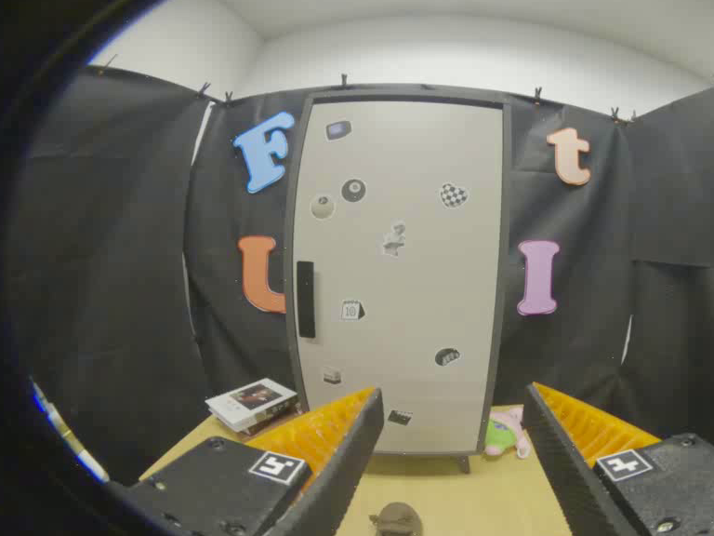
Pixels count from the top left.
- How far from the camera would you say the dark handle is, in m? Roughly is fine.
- 0.53 m
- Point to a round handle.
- no round handle in this image
